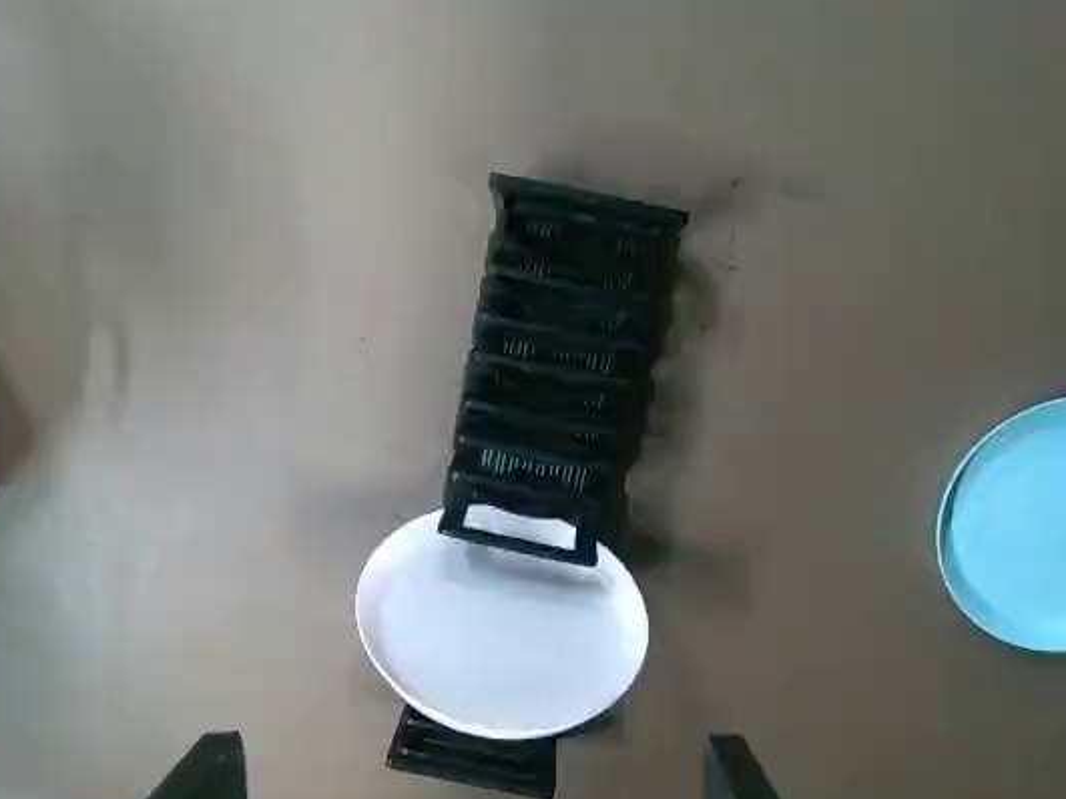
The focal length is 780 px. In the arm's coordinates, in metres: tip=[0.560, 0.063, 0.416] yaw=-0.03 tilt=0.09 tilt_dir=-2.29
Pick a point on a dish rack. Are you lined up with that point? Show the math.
Dish rack: pixel (561, 368)
Going straight down, the gripper lands at: (542, 448)
Offset right in the picture ≈ 0.011 m
Offset up in the picture ≈ 0.054 m
Picture right, in the arm's axes = (cos(yaw), sin(yaw)) = (cos(-0.03), sin(-0.03)) = (1.000, -0.030)
Picture up, in the arm's axes = (-sin(yaw), cos(yaw)) = (0.030, 1.000)
Move = offset right · picture right + offset up · picture up = 0.011 · (1.000, -0.030) + 0.054 · (0.030, 1.000) = (0.013, 0.054) m
Target = tip + move = (0.560, 0.063) + (0.013, 0.054) = (0.573, 0.117) m
Distance to move = √(0.013² + 0.054²) = 0.056 m
Lined up (within 0.02 m)? 0.056 ≥ 0.02, so no
